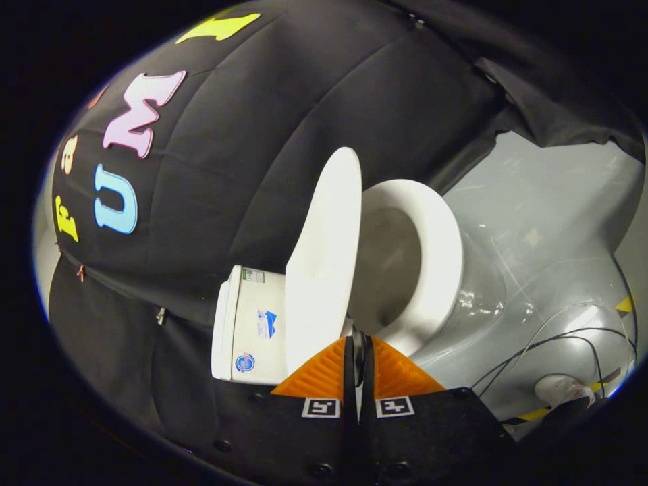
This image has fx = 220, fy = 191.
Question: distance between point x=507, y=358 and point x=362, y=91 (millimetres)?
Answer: 923 millimeters

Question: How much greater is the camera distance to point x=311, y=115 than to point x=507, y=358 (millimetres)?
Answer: 200 millimeters

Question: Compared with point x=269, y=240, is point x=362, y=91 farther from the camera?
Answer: nope

